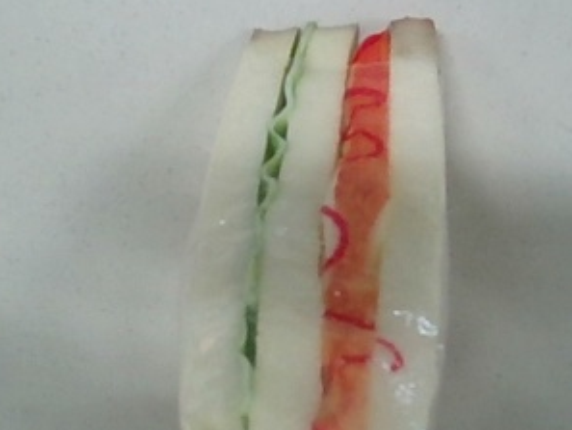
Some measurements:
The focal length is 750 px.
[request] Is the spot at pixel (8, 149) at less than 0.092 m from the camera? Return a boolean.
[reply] False
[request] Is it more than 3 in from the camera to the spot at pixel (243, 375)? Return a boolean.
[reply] True
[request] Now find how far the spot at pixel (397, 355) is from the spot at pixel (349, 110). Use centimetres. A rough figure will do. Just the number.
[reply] 6
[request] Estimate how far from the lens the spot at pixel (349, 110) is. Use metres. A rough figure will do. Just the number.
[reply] 0.17
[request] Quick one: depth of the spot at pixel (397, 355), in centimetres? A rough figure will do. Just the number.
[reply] 14
